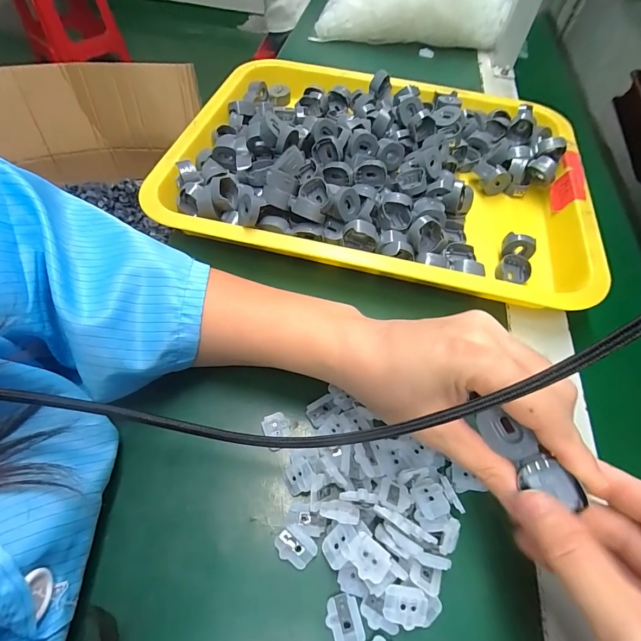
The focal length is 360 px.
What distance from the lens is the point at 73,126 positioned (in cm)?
99.2

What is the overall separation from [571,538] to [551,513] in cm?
1.0

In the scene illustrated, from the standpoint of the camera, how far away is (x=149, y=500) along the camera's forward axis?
0.699 feet

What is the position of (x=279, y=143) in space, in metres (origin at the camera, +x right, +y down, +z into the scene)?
(-0.035, -0.153, 0.312)

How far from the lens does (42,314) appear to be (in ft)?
0.65

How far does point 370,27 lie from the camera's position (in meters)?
0.53

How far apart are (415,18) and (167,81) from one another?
679mm

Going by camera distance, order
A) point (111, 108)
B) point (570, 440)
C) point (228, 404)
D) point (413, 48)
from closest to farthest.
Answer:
point (570, 440) → point (228, 404) → point (413, 48) → point (111, 108)

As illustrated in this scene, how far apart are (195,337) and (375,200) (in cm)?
19.5

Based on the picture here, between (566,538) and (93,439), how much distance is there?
229 mm

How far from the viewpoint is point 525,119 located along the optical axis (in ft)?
1.22

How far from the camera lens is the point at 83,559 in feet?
0.57

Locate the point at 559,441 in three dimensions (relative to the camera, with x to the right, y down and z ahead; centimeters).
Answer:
(10.0, 5.0, 15.0)

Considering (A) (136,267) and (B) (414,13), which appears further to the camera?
(B) (414,13)

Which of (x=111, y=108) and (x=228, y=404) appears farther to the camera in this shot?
(x=111, y=108)

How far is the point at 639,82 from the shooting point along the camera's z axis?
535 mm

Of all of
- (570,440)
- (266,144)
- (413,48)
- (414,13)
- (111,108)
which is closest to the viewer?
(570,440)

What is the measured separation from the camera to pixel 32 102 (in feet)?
3.09

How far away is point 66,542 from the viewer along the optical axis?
16.3 centimetres

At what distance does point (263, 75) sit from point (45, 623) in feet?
1.71

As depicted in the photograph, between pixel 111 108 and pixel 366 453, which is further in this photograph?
pixel 111 108

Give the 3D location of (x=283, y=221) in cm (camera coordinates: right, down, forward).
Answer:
(-3.2, -8.4, 30.6)

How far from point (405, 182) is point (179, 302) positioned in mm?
230
